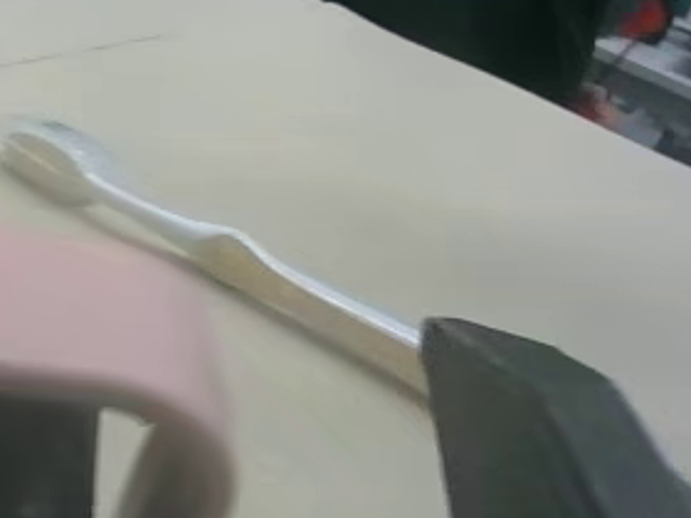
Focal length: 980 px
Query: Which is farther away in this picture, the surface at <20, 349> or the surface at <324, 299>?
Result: The surface at <324, 299>.
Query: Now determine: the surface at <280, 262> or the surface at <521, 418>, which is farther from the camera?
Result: The surface at <280, 262>.
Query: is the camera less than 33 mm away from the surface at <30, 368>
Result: No.
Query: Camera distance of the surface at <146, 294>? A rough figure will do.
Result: 83 mm.
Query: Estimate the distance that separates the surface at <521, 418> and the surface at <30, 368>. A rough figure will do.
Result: 38 mm.
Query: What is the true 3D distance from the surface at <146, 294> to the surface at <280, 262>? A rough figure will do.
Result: 222 mm.
